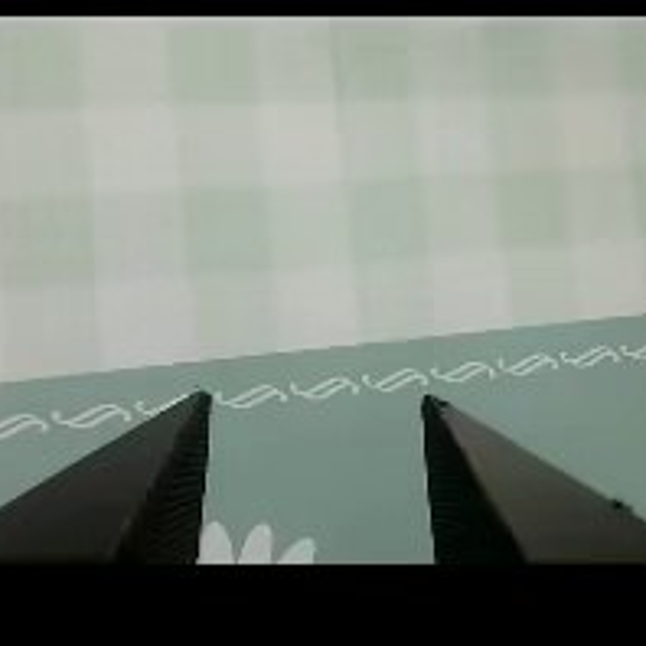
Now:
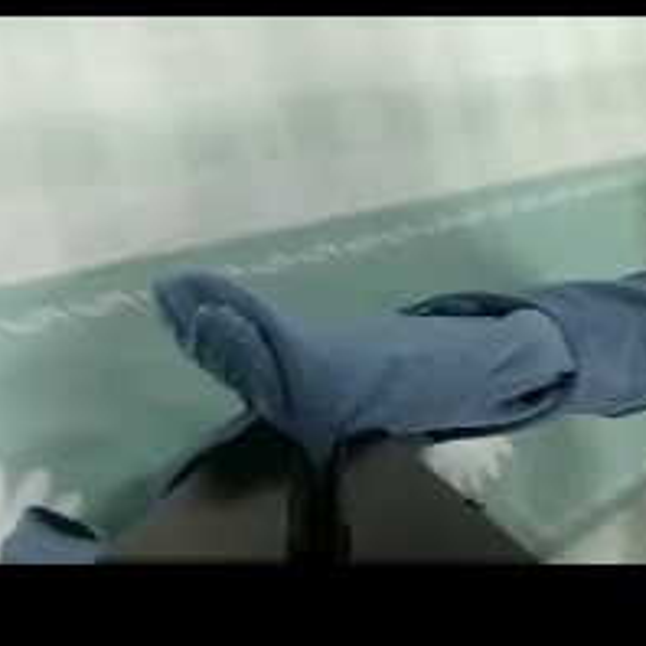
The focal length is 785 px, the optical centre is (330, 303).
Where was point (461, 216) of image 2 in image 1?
out of view
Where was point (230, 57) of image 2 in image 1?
[565, 114]
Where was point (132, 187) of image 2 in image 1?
[441, 252]
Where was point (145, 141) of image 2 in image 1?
[460, 204]
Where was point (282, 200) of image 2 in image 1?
[607, 276]
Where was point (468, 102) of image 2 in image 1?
out of view
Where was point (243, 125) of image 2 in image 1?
[571, 190]
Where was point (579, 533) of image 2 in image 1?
out of view
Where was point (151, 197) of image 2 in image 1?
[460, 264]
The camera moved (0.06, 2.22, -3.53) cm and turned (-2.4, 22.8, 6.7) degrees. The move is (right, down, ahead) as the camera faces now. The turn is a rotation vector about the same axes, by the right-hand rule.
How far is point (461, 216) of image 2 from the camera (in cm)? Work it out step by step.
Match in image 1: out of view, so can't triangulate
Depth by eye ≈ 55.0 cm
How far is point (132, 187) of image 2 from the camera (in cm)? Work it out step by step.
Match in image 1: (441, 252)
Lens distortion: small
Corrected for the turn = (441, 252) rotated by (2.4, -22.8, -6.7) degrees = (115, 223)
Shift in y = 223 − 187 = 36 px
Pixels from centre = 223 − 303 = -80 px
Depth = (focal length × move down − pixels from centre × move ahead) / shift = (785 × 2.22 − (-80) × (-3.53)) / 36 = (1742.7 − 282.4) / 36 = 1460.3 / 36 = 40.6 cm
